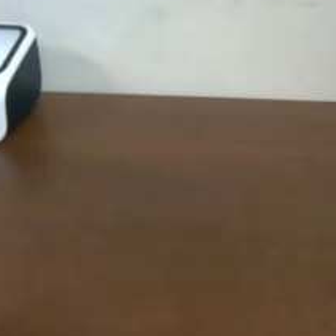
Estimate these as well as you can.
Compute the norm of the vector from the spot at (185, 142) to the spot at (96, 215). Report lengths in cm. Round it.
14 cm.
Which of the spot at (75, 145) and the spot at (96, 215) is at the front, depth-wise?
The spot at (96, 215).
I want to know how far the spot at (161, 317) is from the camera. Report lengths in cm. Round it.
33 cm.
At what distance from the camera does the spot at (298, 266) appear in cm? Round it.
36 cm.
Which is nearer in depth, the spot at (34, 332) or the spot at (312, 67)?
The spot at (34, 332).
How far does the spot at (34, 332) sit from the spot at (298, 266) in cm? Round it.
18 cm.
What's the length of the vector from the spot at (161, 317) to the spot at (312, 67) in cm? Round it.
38 cm.
